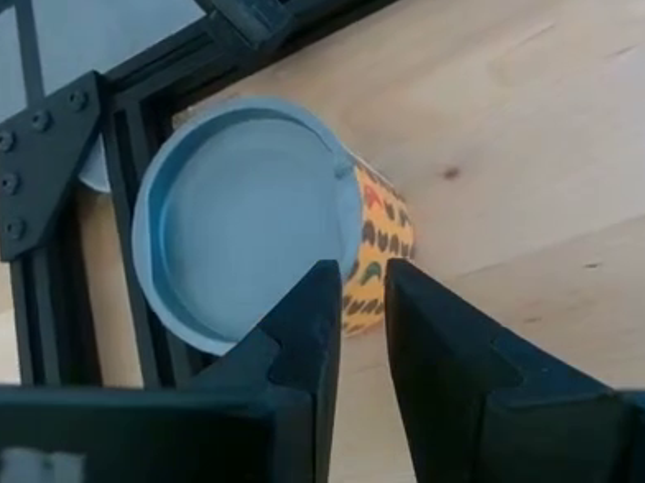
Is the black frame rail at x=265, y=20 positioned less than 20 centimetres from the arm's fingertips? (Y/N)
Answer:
Y
